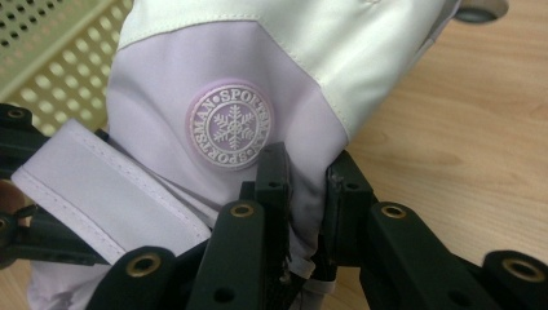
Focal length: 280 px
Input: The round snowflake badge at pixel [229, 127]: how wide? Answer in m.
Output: 0.025 m.
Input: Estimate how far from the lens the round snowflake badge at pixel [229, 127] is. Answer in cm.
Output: 8.3 cm.
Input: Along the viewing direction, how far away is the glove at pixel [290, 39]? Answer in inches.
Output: 3.2 in.
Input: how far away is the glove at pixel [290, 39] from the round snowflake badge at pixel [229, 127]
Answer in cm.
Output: 3.1 cm.
